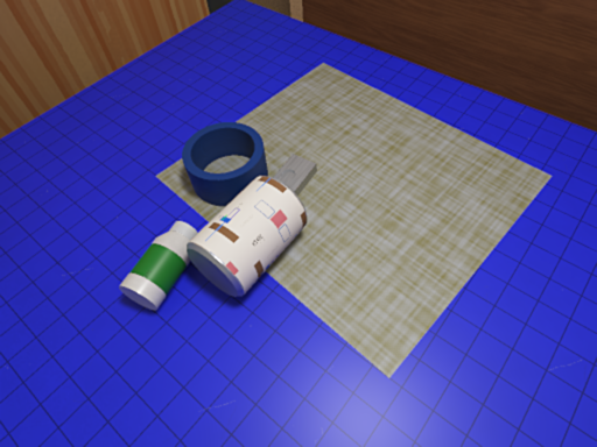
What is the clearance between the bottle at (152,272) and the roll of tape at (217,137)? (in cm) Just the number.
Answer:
5
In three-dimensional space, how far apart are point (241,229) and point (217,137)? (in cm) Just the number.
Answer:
18
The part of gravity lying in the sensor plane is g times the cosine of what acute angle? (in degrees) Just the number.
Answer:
54
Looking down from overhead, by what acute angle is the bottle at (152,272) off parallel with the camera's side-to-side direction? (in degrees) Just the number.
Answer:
66
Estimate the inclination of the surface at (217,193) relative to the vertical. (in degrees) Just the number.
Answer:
0
